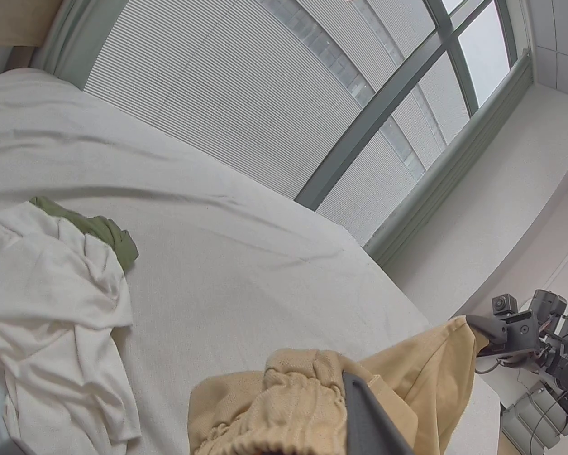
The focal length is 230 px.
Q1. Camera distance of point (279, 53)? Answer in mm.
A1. 1039 millimeters

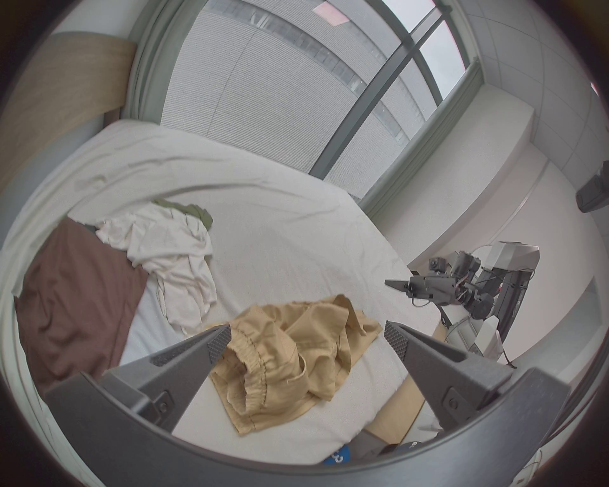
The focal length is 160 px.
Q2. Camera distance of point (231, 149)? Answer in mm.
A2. 880 millimeters

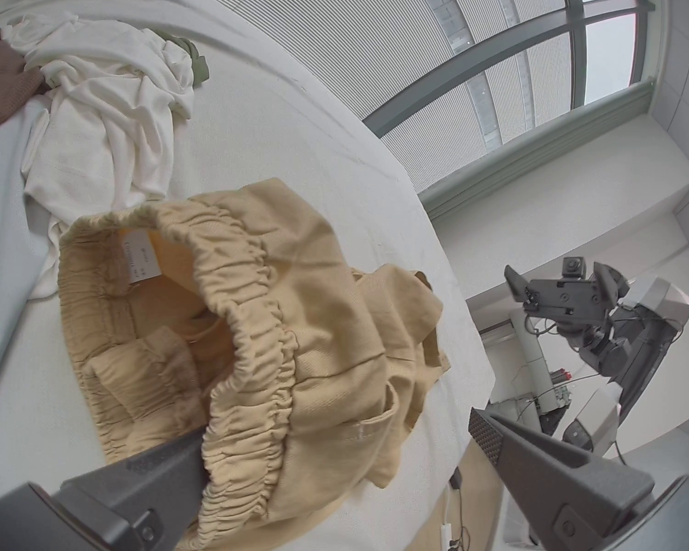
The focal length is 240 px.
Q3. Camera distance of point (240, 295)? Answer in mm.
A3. 68 millimeters

